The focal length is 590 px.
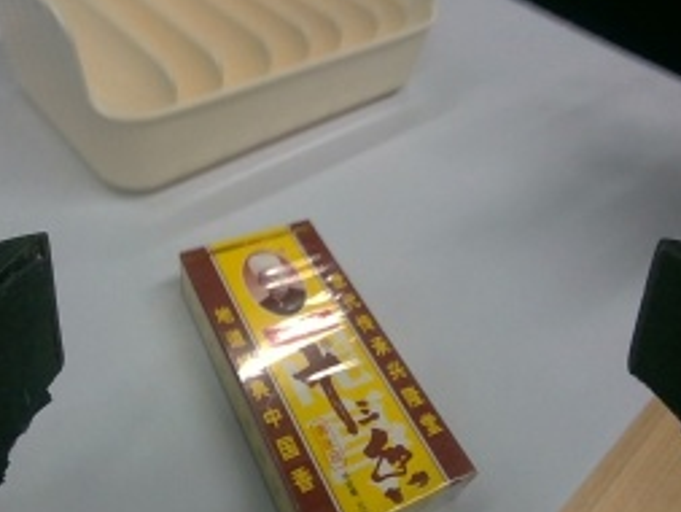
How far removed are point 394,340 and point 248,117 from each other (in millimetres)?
129

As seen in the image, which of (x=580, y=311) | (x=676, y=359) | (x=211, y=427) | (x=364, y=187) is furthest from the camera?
(x=364, y=187)

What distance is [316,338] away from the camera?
0.21 m

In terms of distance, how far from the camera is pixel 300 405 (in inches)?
7.63

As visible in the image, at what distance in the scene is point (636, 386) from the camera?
10.08 inches

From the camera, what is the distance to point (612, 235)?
32.2 centimetres

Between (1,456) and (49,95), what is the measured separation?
248 mm

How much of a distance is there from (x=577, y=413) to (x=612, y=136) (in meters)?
0.22

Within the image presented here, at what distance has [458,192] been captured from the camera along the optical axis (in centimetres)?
32.4

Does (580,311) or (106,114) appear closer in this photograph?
(106,114)

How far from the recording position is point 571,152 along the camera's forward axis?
37.0 centimetres

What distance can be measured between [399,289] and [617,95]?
0.885 ft

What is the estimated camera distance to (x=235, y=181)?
0.972 ft

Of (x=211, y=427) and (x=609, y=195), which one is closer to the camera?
(x=211, y=427)

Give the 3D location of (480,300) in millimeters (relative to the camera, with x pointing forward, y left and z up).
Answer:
(273, -63, -20)

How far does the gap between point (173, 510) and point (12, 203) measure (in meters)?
0.16

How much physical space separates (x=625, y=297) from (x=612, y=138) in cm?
14.2

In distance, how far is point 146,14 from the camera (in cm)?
27.9

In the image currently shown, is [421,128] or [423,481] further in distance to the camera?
[421,128]

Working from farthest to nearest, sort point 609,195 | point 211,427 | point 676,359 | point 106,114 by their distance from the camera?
point 609,195 → point 106,114 → point 211,427 → point 676,359

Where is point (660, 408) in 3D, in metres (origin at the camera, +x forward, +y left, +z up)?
(0.251, -0.130, -0.062)

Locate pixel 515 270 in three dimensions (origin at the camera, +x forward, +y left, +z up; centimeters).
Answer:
(29.0, -8.3, -0.7)

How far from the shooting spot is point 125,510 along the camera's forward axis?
18.4 centimetres
